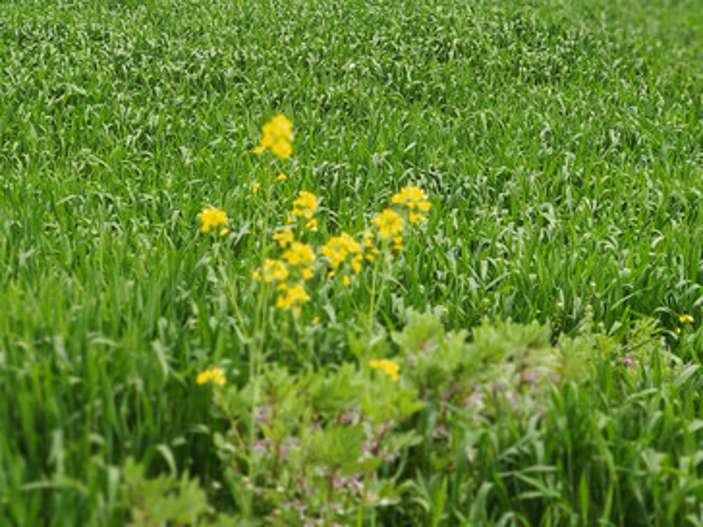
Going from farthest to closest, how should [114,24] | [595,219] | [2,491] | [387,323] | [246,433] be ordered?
[114,24], [595,219], [387,323], [246,433], [2,491]

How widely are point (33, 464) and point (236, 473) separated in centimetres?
56

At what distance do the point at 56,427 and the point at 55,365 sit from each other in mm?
240

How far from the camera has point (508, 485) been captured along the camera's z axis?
309cm

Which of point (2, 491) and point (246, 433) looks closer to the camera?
point (2, 491)

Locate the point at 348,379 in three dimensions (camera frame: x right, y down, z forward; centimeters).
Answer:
(-1, 33, 273)

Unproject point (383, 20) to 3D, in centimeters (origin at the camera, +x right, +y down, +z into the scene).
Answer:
(43, -333, 1301)

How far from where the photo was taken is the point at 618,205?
20.5ft

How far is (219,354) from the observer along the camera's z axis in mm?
2968

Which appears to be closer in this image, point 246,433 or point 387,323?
point 246,433

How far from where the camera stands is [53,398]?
2614 millimetres

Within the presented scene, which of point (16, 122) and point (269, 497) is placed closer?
point (269, 497)

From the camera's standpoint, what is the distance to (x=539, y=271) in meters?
4.70

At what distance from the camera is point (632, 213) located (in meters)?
6.03

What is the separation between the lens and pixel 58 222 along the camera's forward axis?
5238 mm

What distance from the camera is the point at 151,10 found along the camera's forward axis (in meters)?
13.0

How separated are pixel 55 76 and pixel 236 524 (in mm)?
7262

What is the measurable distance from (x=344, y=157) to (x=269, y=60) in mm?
3632

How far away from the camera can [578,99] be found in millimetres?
9619

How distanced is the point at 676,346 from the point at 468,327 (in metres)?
1.13

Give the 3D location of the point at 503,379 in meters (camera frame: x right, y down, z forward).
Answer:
(0.48, 0.37, 3.01)

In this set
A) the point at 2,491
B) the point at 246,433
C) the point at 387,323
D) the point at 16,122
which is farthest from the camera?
the point at 16,122

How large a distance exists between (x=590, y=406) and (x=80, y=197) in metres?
3.64
